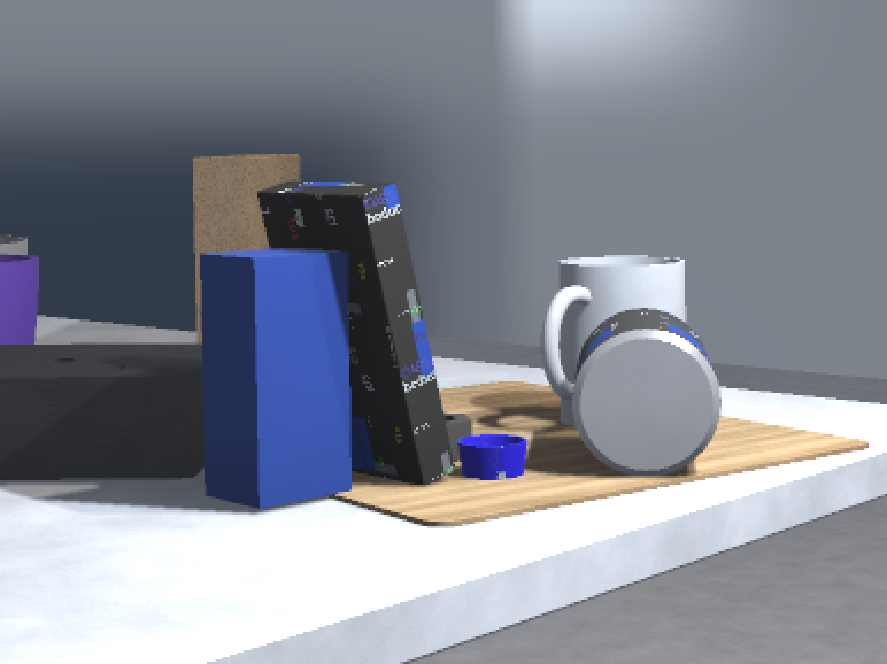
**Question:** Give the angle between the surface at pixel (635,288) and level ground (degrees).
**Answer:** 90°

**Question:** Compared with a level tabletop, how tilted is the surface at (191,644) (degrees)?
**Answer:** 0°

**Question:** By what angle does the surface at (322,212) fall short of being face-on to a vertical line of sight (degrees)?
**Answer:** 76°

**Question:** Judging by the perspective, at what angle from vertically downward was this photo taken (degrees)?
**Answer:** 83°

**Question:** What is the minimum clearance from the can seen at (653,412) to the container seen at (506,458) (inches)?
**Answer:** 1 inch

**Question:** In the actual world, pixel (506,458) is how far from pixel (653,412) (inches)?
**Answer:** 3 inches

